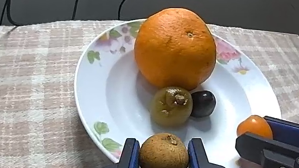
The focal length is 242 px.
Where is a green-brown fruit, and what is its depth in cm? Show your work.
Pixel: (170, 107)
Edges: (149, 107), (192, 107)
Span in the image = 192 − 149 = 43 px
Physical span ≈ 3.3 cm
Depth = focal length × physical span ÷ span in the image = 242 × 3.3 ÷ 43 = 18.6 cm
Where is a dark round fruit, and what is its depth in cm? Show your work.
Pixel: (202, 104)
Edges: (203, 117), (204, 90)
Span in the image = √((204 − 203)² + (117 − 90)²) = 27 px
Physical span ≈ 2.3 cm
Depth = focal length × physical span ÷ span in the image = 242 × 2.3 ÷ 27 = 20.6 cm
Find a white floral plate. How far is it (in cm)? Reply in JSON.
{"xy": [98, 98], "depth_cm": 17.0}
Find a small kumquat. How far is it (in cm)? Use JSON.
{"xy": [254, 127], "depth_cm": 14.9}
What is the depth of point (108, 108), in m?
0.174
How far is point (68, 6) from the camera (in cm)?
37.5
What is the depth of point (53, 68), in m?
0.206
